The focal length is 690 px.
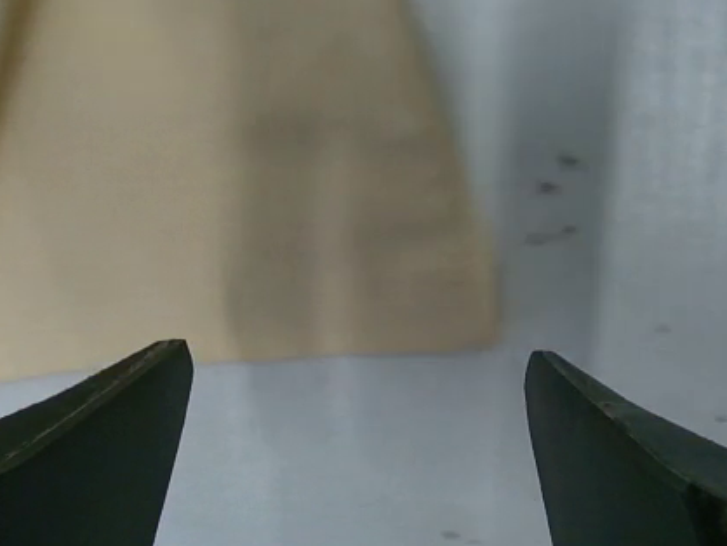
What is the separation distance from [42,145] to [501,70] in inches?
4.39

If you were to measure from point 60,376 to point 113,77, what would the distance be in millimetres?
92

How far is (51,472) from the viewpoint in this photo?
3.56 inches

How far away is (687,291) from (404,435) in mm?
80

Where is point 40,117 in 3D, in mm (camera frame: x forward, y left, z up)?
(166, 78, 37)

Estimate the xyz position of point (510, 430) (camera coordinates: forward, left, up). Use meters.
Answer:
(0.176, -0.038, -0.041)

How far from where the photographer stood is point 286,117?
6.04 inches

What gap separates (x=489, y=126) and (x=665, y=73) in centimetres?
3.6

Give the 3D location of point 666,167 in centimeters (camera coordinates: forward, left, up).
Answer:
(14.1, -6.3, 2.2)

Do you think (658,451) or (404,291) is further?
(404,291)

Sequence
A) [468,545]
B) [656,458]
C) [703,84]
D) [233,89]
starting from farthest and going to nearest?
[468,545]
[233,89]
[703,84]
[656,458]

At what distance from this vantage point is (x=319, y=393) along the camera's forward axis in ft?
0.603

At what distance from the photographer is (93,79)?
0.159m

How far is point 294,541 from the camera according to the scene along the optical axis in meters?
0.209

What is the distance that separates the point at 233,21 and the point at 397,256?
0.207ft

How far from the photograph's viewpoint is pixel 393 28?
141 mm

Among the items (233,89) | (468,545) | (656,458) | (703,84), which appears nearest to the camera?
(656,458)

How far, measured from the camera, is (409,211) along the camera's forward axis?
15.7 cm

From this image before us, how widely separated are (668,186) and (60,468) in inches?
4.91

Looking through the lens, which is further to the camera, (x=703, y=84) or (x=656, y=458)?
(x=703, y=84)

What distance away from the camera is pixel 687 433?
0.311ft

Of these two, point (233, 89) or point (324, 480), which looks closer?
point (233, 89)

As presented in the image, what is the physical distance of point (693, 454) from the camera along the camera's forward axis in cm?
8.7
